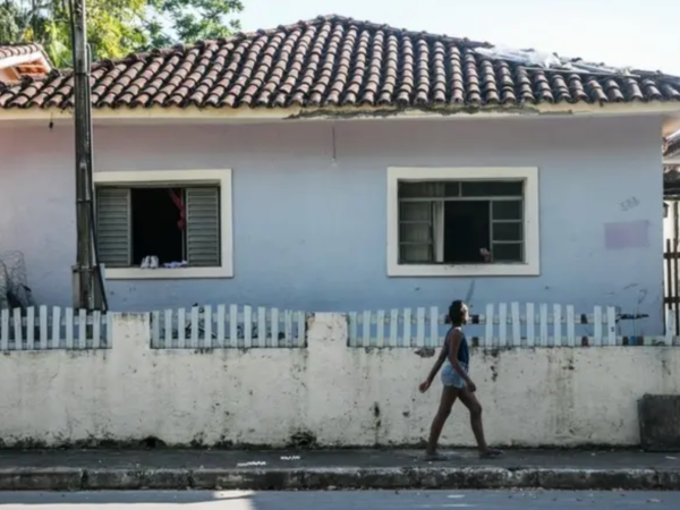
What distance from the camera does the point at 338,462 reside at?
877 cm

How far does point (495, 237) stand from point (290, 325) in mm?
3094

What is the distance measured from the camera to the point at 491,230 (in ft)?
37.1

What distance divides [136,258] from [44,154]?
1.70m

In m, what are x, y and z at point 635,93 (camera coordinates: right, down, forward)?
(3.27, -1.79, 10.42)

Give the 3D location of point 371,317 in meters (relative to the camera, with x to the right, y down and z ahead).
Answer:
(0.32, 0.64, 9.54)

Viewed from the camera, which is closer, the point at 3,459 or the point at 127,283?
the point at 3,459

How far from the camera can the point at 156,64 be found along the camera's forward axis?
40.7 feet

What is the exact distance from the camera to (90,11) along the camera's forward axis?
22090mm

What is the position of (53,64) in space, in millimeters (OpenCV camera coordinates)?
(-6359, -4243, 20887)

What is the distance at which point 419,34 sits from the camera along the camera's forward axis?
1376 centimetres

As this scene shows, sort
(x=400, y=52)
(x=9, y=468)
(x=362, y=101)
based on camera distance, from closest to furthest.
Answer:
1. (x=9, y=468)
2. (x=362, y=101)
3. (x=400, y=52)

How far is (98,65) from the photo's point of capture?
1251 cm

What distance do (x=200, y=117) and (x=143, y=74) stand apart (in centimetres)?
164

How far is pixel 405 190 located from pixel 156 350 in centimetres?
367

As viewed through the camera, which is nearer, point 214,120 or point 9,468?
point 9,468

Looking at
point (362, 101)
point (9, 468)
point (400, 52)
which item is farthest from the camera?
point (400, 52)

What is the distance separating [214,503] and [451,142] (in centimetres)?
540

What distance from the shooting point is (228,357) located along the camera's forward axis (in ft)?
31.2

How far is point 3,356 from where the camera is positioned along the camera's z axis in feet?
31.4

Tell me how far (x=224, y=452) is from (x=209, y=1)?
2185 cm

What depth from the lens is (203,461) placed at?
8898 mm

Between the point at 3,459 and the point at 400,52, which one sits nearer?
the point at 3,459
